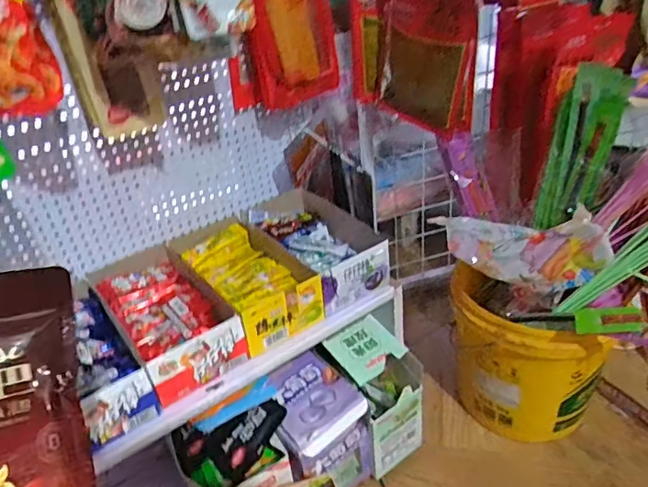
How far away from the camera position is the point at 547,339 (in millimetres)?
704

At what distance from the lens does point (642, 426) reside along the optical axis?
829 mm

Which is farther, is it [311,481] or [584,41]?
[584,41]

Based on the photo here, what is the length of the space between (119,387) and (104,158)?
1.064 feet

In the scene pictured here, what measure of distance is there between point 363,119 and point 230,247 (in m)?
0.335

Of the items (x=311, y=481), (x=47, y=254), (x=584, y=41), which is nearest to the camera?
(x=311, y=481)

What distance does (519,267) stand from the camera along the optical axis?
2.286ft

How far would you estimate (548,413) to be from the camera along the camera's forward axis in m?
0.798

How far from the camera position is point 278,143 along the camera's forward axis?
88.5cm

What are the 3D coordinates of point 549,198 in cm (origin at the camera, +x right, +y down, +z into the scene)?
(36.2, -7.1, 83.6)

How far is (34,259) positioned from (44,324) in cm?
50.7

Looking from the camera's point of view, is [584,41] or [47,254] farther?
[584,41]

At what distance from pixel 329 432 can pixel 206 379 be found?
7.42 inches

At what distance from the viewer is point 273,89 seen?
764 mm

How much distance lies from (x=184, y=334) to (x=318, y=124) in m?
0.433

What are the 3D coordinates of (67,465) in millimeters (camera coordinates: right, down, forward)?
(-138, 119, 280)

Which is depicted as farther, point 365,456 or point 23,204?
point 365,456

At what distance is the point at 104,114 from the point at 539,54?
0.689 m

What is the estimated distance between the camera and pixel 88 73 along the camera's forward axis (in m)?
0.604

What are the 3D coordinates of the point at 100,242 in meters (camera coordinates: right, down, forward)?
(-0.332, -0.002, 0.773)

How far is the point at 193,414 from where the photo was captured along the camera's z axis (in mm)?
627

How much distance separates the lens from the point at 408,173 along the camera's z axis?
122.8 centimetres

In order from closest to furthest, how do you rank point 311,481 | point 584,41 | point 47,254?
point 311,481
point 47,254
point 584,41
